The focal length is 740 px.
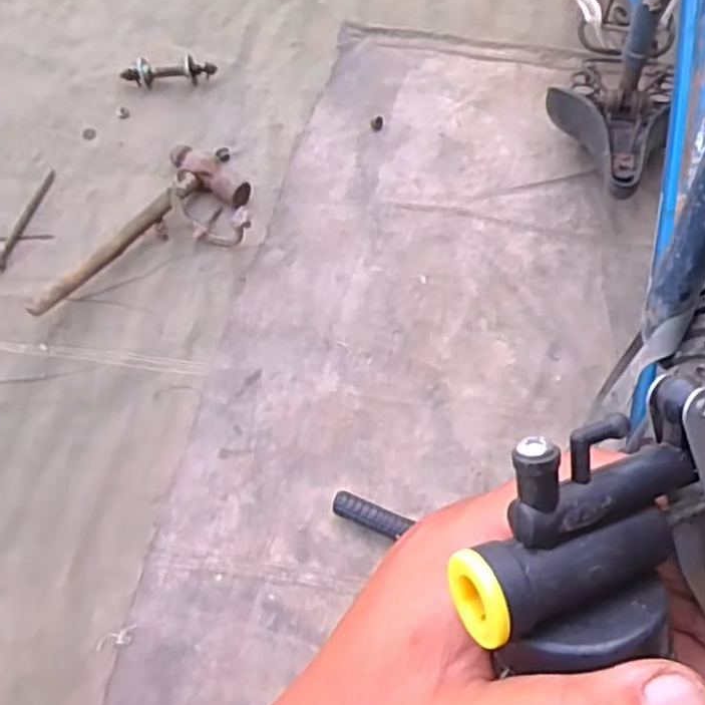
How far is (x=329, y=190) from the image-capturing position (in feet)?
3.502

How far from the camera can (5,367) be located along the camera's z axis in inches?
38.62

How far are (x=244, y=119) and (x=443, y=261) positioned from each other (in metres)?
0.367

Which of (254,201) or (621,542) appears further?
(254,201)

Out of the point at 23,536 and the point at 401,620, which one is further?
the point at 23,536

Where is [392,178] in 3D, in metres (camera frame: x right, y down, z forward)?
(0.062, -0.241, 1.068)

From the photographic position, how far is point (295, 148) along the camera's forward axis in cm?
110.7

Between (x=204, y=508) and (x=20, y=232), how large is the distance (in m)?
0.459

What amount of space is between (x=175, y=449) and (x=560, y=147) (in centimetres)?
66.3

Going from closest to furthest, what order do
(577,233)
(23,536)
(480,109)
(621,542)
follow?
1. (621,542)
2. (23,536)
3. (577,233)
4. (480,109)

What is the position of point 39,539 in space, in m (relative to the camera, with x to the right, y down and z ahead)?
(-0.340, 0.211, 0.872)

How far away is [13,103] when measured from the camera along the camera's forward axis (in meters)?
1.151

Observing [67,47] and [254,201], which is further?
[67,47]

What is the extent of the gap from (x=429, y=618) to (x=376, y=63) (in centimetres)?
111.0

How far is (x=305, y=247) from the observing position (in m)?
1.022

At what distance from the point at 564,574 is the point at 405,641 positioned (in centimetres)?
4.2

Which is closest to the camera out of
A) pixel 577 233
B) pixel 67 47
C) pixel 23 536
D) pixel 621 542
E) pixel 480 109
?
pixel 621 542

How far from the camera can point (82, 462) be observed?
2.980 feet

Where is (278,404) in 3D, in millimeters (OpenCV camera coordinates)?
(-85, 66, 920)

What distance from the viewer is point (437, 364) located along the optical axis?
929mm

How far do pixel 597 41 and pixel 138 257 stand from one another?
0.682 m

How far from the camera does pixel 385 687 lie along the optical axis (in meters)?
0.159

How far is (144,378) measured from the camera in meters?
0.960
